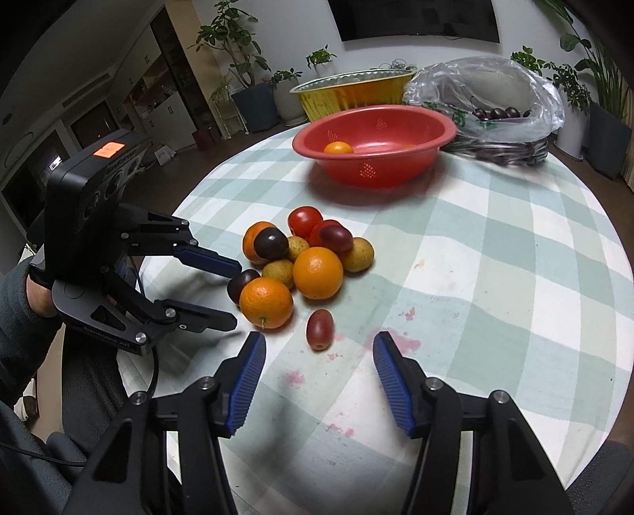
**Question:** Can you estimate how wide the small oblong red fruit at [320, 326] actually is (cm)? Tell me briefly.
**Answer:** Around 1.8 cm, I'd say.

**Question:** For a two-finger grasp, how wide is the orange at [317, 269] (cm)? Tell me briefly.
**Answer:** Somewhere near 3.4 cm.

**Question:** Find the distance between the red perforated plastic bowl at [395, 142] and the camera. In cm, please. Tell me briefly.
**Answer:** 30.0 cm or so.

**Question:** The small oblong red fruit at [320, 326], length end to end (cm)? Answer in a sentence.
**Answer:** I'd put the small oblong red fruit at [320, 326] at 2.7 cm.

